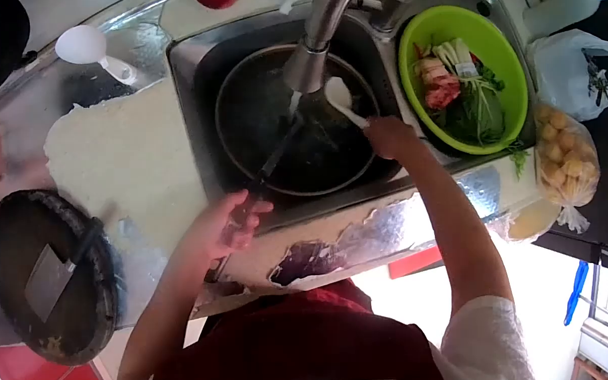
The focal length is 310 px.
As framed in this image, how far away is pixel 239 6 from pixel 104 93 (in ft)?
0.96

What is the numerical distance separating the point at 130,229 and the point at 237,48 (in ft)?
1.34

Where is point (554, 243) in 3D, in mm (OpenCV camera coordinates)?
(713, 136, 655)

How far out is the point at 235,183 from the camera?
0.54 metres

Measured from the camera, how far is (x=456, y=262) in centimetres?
34.3

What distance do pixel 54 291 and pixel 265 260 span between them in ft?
1.38

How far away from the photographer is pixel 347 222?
505 millimetres

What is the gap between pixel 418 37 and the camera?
57.6 cm

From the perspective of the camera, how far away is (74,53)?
29.9 cm

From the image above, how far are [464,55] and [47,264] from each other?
0.93m

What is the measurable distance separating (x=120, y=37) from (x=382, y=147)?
20.51 inches

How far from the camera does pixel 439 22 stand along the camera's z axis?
576 millimetres

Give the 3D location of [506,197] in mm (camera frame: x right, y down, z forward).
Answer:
(400, 10, 519)

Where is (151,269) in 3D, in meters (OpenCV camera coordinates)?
(-0.268, 0.139, 0.491)

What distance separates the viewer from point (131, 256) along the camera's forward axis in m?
0.49

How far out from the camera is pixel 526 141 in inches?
21.51

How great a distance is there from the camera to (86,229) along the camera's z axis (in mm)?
441

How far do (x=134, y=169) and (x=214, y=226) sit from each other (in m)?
0.20
